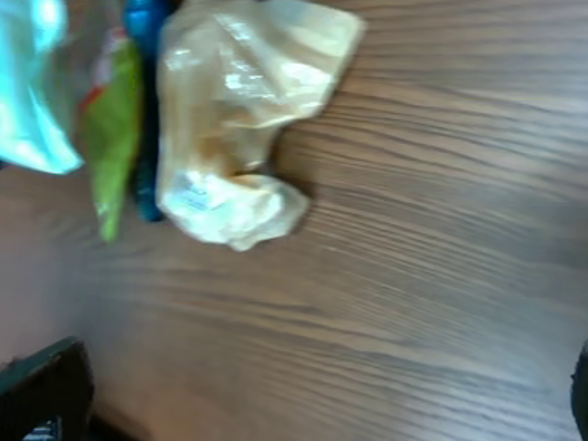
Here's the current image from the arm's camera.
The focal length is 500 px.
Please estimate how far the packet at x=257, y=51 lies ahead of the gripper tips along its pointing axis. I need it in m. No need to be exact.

0.26 metres in the pointing direction.

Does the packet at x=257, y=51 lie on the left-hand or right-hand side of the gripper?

Confirmed: left.

